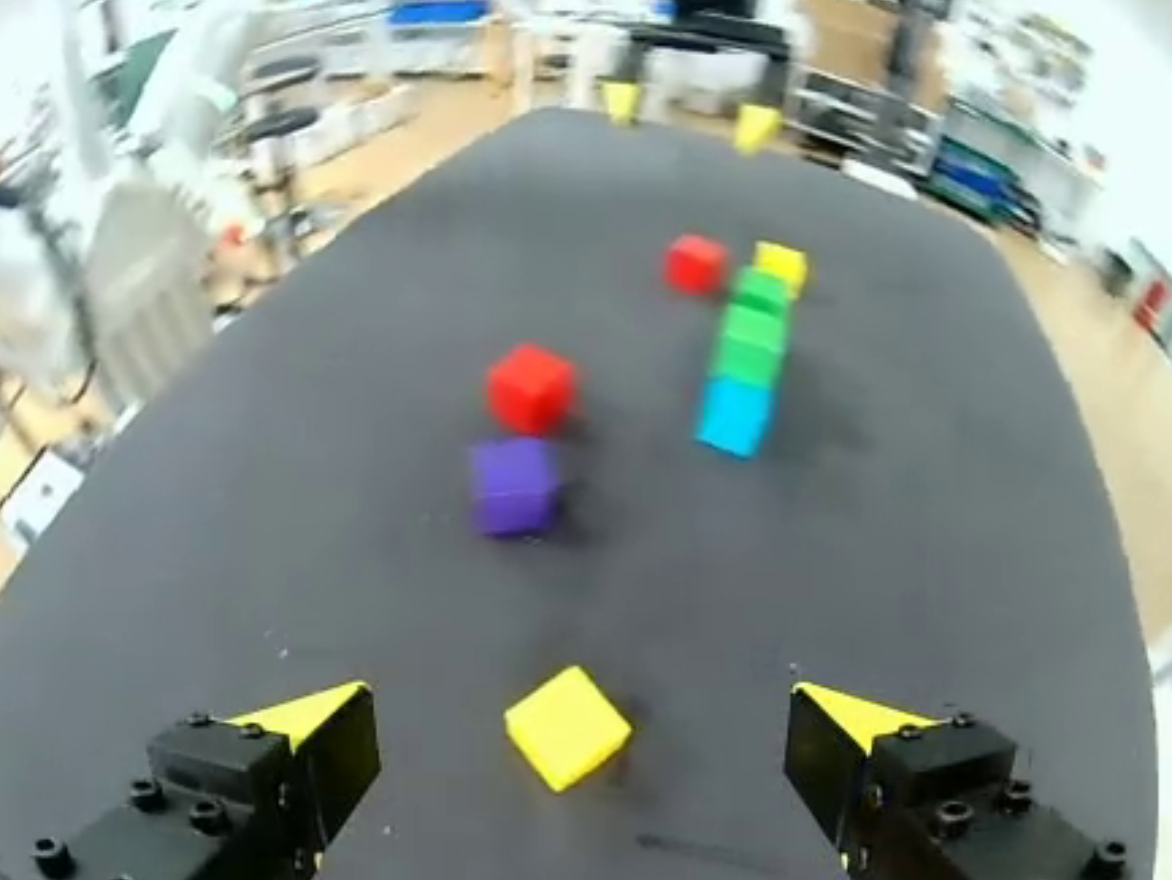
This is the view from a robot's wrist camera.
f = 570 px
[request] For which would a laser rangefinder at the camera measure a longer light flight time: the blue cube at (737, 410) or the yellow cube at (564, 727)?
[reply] The blue cube.
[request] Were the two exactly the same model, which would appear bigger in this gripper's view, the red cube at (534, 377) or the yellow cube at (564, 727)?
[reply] The yellow cube.
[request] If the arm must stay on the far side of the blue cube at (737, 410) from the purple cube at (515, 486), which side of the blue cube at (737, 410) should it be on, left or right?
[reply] Right.
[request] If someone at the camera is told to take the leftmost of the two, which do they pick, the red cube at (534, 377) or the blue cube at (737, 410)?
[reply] The red cube.
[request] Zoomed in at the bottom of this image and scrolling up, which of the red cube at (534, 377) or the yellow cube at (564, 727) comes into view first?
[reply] The yellow cube.
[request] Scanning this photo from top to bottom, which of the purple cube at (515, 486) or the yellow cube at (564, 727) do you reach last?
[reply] The yellow cube.
